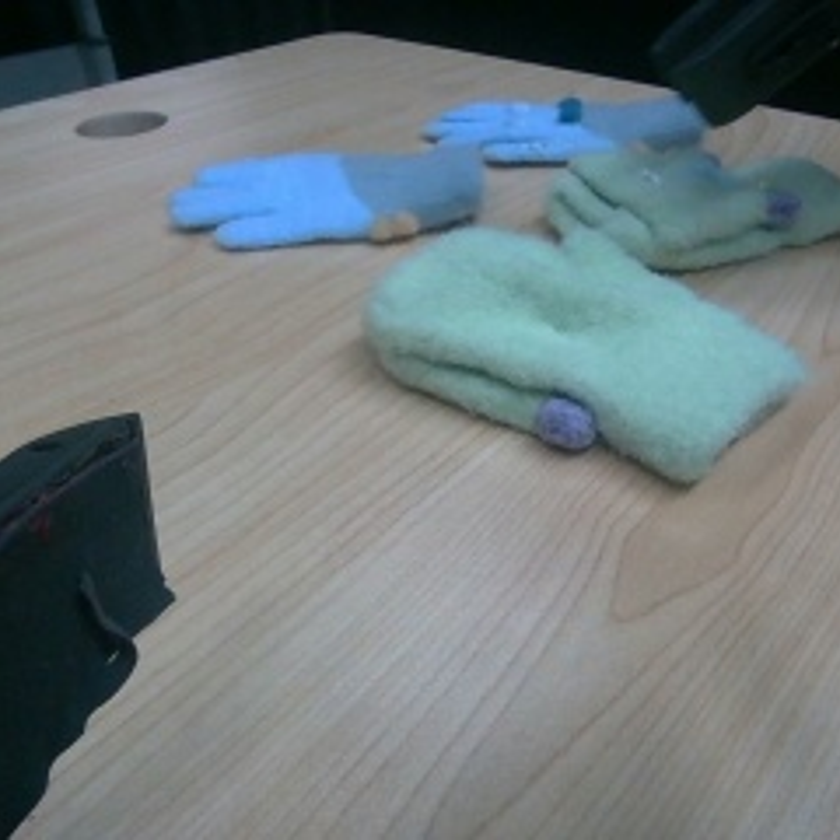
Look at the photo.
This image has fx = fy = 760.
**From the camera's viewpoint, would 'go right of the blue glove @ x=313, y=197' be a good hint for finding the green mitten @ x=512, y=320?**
Yes

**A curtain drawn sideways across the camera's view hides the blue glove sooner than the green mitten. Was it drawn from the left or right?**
Left

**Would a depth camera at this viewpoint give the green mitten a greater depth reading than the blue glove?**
No

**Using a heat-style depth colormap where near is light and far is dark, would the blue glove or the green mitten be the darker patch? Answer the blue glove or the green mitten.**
The blue glove

